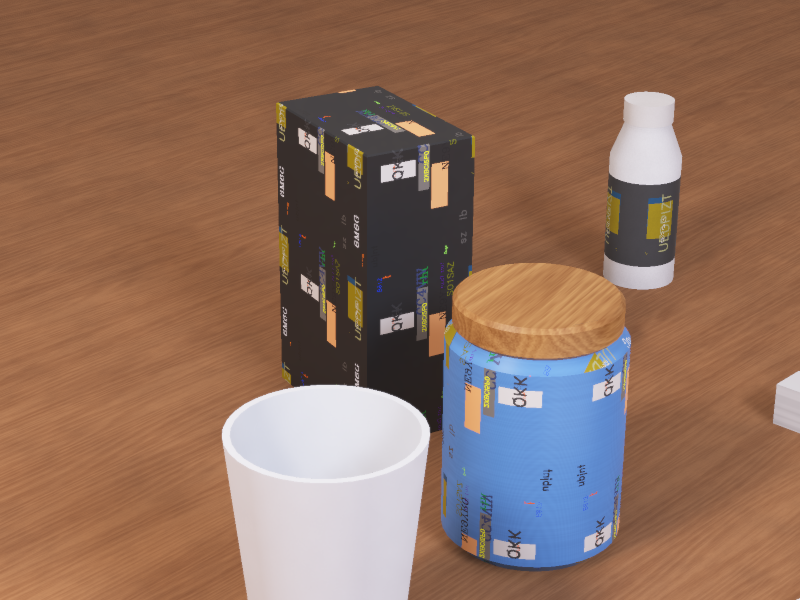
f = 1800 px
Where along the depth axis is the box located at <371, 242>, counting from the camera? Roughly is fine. around 87cm
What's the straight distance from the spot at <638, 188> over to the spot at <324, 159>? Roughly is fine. around 26cm
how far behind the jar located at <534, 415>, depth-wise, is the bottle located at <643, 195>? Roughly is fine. around 31cm
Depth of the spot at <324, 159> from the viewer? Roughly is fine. around 89cm
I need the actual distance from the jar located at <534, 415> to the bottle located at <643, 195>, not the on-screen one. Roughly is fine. around 34cm
